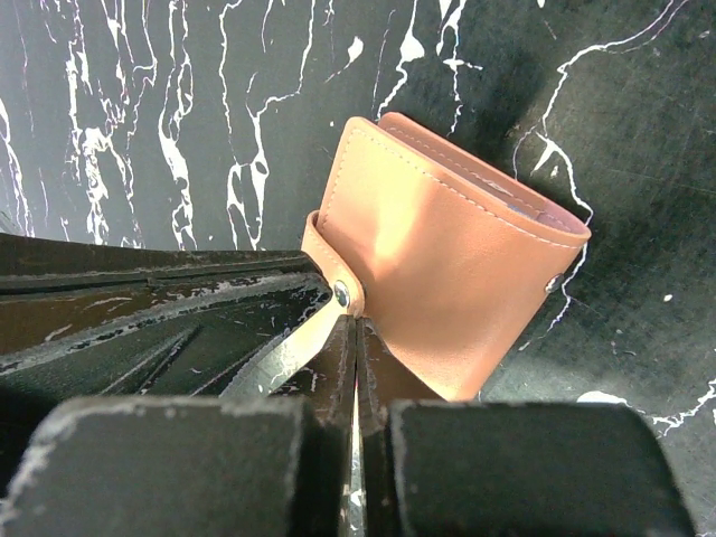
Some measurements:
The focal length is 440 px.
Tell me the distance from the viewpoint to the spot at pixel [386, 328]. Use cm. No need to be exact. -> 14 cm
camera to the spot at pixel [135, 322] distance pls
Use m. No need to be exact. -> 0.09 m
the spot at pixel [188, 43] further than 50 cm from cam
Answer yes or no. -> No
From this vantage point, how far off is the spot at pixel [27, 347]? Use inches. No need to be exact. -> 3 in
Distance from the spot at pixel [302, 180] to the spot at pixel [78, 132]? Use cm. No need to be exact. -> 19 cm
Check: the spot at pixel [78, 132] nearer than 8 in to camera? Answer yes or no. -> No
